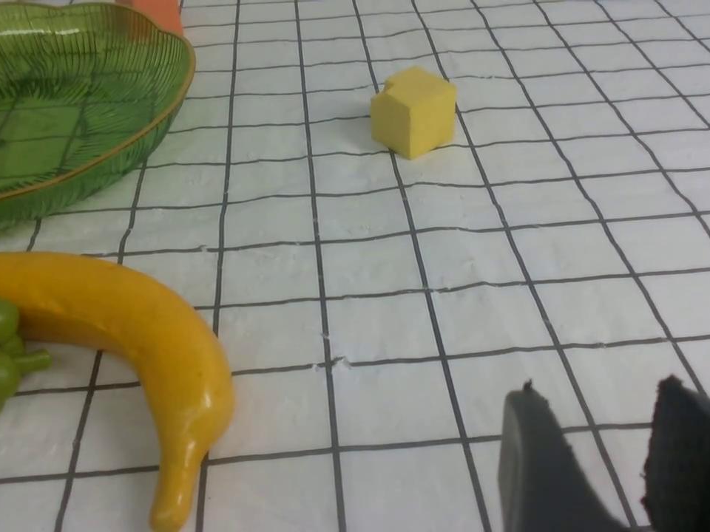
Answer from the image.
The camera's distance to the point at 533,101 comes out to 438 millimetres.
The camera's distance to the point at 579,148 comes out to 396 millimetres.
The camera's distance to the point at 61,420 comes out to 259 millimetres.
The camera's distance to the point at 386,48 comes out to 504 millimetres.
